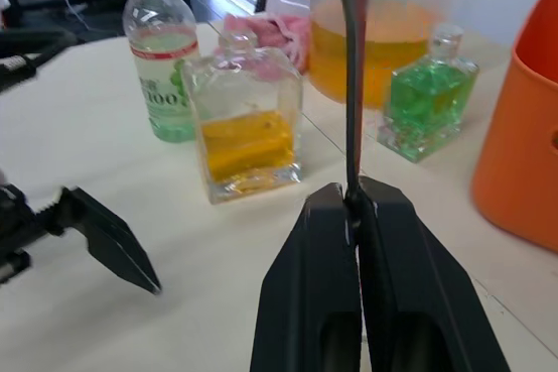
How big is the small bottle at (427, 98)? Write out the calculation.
Actual size ≈ 14.1 cm
Edges: (407, 158), (452, 25)
Apparent size = √((452 - 407)² + (158 - 25)²) = 140 px
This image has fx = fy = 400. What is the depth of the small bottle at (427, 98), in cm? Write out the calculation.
Depth = focal length × actual size / apparent size = 400 × 14.1 / 140 = 40.3 cm
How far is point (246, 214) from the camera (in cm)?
35.6
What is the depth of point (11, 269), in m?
0.207
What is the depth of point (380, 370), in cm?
6.6
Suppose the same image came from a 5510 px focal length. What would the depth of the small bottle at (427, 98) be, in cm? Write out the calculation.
Depth = focal length × actual size / apparent size = 5510 × 14.1 / 140 = 554.9 cm
